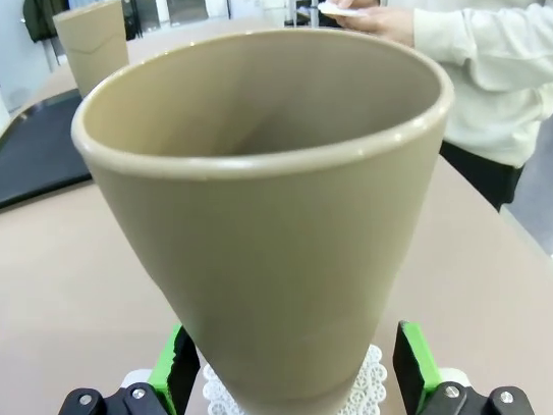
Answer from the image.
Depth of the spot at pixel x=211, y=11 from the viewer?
377.3 centimetres

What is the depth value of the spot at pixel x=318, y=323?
7.8 centimetres

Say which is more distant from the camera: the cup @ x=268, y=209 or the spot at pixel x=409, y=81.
the spot at pixel x=409, y=81

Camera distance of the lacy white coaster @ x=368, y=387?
17.2 centimetres

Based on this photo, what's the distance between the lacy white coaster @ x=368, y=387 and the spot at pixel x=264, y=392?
8.7 centimetres

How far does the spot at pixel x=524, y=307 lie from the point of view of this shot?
19.6 centimetres

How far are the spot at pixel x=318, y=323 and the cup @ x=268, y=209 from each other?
3.6 centimetres

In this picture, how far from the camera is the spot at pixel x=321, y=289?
6.9 centimetres

